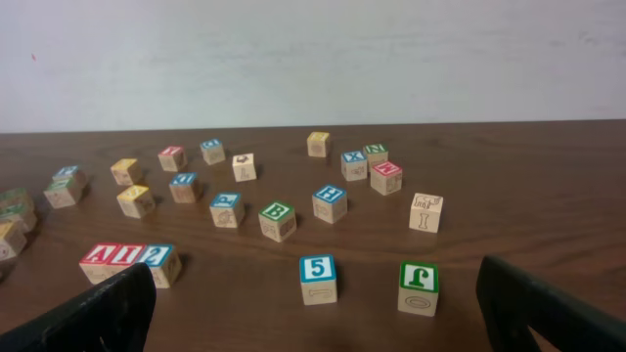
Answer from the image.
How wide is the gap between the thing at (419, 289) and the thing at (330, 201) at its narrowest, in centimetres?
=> around 11.0 cm
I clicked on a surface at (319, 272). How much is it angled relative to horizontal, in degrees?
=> around 2 deg
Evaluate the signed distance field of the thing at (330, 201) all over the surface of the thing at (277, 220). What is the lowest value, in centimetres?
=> around 2.7 cm
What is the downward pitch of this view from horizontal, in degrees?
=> around 32 deg
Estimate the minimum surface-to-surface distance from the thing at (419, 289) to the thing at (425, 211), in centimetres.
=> around 7.7 cm
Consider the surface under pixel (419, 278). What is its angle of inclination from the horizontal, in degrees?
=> around 1 deg
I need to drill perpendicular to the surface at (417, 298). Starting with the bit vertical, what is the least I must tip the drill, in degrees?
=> around 87 deg
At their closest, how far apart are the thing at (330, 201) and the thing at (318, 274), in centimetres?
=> around 8.0 cm
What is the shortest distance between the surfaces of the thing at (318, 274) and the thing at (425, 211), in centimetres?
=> around 11.2 cm
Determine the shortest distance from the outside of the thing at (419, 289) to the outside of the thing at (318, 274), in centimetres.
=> around 5.1 cm
